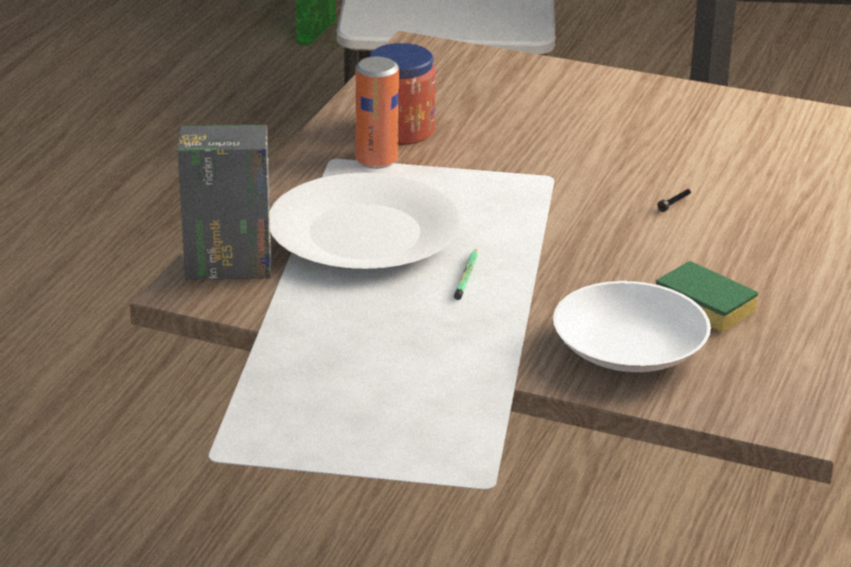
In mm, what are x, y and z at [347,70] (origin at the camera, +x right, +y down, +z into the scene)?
(-157, -430, 3913)

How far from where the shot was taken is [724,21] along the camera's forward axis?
3.596 m

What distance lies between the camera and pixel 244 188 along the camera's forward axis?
2.157 m

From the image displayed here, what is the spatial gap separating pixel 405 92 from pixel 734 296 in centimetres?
54.8

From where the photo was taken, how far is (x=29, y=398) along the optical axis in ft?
11.748

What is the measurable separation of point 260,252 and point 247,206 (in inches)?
2.37

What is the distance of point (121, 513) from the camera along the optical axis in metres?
3.293

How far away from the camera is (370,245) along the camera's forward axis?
2.277 metres

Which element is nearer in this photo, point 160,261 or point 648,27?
point 160,261

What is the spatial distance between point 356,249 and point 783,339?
504 mm

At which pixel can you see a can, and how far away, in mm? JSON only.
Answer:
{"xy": [377, 112], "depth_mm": 2405}

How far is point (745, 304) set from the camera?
7.049ft

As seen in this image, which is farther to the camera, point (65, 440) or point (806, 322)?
point (65, 440)

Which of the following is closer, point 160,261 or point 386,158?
point 386,158

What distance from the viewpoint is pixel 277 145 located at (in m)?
4.461

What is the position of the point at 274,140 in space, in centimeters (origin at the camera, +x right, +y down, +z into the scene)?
(-35.0, -33.1, 448.4)

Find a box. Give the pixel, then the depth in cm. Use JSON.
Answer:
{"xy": [224, 201], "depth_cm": 216.4}

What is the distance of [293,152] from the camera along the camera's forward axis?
2.487 m

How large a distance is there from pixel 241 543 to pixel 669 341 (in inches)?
51.53
